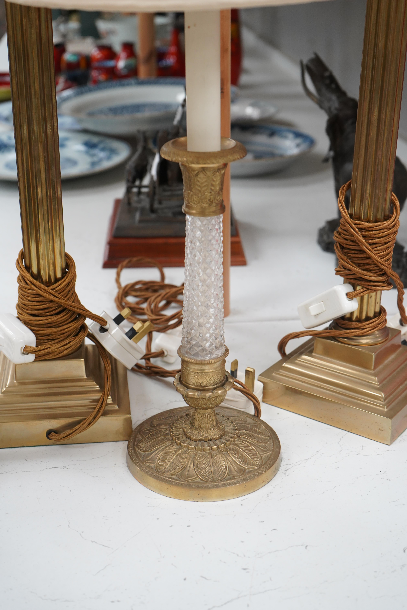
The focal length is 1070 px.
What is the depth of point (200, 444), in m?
1.02
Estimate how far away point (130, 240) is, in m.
1.39
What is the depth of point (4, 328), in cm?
102.7
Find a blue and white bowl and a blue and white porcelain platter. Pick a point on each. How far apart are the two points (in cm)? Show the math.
Blue and white bowl: pixel (268, 148), depth ≈ 172.6 cm
Blue and white porcelain platter: pixel (126, 105), depth ≈ 193.0 cm
Gap in the image plane ≈ 26.6 cm
Depth gap = 193.0 − 172.6 = 20.4 cm
Straight-line distance = √(gap in the image plane² + depth gap²) = √(26.6² + 20.4²) = 33.5 cm
